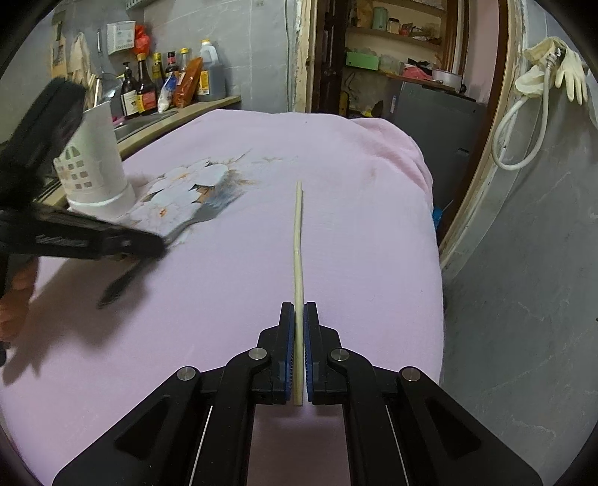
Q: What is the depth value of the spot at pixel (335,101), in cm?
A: 127.5
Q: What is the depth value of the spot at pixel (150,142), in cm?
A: 42.3
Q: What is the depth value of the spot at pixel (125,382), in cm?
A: 9.4
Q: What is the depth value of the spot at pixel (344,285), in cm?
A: 15.1
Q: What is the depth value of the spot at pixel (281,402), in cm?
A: 6.3
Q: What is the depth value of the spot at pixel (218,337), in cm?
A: 12.5
